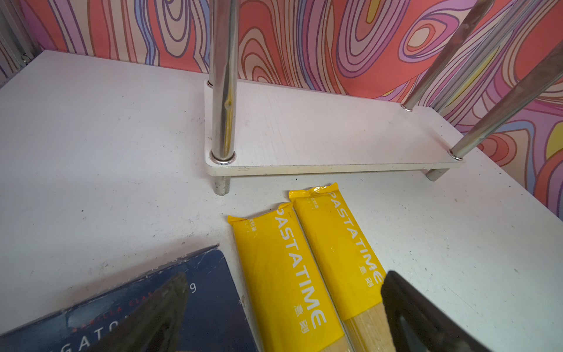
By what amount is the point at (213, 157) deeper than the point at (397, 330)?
151 mm
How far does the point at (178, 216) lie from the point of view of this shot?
248 mm
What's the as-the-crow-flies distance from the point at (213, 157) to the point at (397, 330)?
216 mm
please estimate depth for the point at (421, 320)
70 mm
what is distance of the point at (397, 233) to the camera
318 mm
